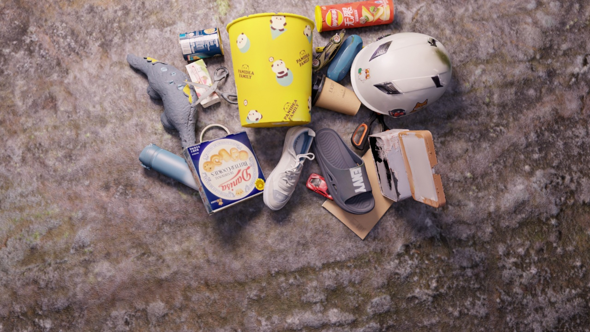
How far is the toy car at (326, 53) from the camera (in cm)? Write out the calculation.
Opposite edges: (344, 29), (313, 71)
Physical span parallel to the image plane: about 14.5 cm
Span in the image = sqrt((344 - 313)^2 + (71 - 29)^2) = 52 px
Focal length: about 420 px
Depth = focal length * physical span / span in the image = 420 * 14.5 / 52 = 117.1 cm
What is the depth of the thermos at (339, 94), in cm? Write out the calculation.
Opposite edges: (311, 89), (360, 102)
Physical span parallel to the image plane: about 14.1 cm
Span in the image = sqrt((360 - 311)^2 + (102 - 89)^2) = 51 px
Depth = focal length * physical span / span in the image = 420 * 14.1 / 51 = 116.1 cm
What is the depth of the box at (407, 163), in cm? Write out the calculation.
Opposite edges: (401, 129), (416, 200)
Physical span parallel to the image plane: about 18.2 cm
Span in the image = sqrt((416 - 401)^2 + (200 - 129)^2) = 73 px
Depth = focal length * physical span / span in the image = 420 * 18.2 / 73 = 104.7 cm
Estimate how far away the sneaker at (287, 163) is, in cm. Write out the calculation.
Opposite edges: (308, 127), (272, 210)
Physical span parallel to the image plane: about 24.0 cm
Span in the image = sqrt((308 - 272)^2 + (210 - 127)^2) = 90 px
Depth = focal length * physical span / span in the image = 420 * 24.0 / 90 = 112.0 cm
